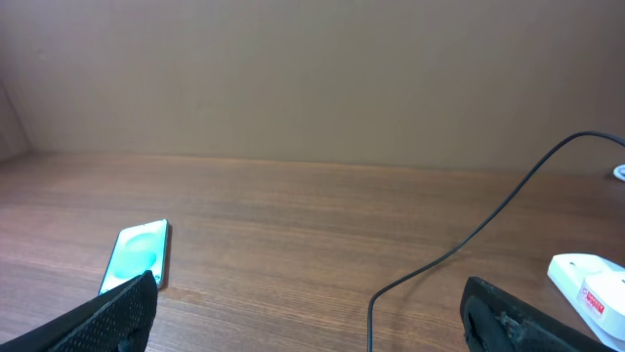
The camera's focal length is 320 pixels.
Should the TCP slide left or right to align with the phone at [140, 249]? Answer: left
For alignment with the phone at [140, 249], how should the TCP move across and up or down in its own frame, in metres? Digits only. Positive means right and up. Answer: [-0.224, -0.189]
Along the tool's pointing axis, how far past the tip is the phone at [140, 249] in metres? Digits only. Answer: 0.261
